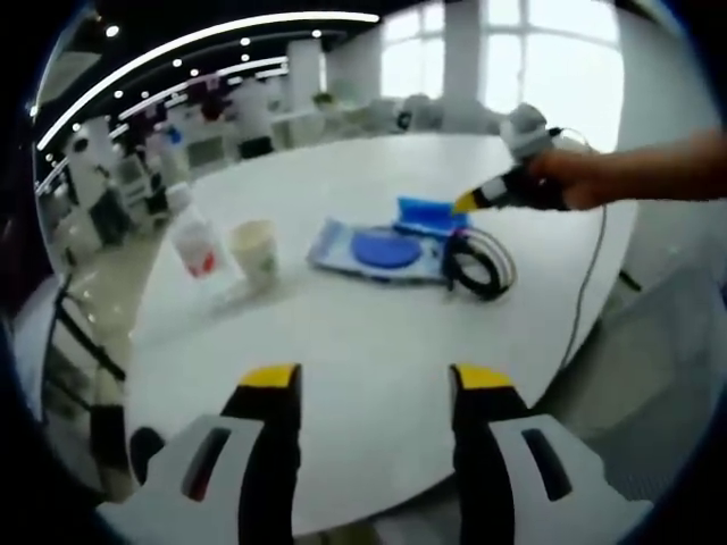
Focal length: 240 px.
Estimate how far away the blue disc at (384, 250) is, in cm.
36.9
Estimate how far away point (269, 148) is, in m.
2.37
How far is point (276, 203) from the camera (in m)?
0.54
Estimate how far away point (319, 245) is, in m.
0.37
